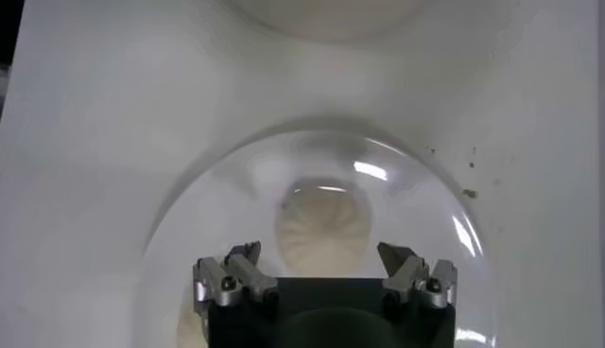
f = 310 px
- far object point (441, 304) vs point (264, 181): Point (264, 181)
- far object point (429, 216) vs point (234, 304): Point (429, 216)
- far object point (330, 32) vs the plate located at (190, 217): Point (330, 32)
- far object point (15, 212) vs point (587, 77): Point (587, 77)
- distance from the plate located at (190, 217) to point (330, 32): 0.227 m
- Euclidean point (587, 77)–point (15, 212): 0.594 m
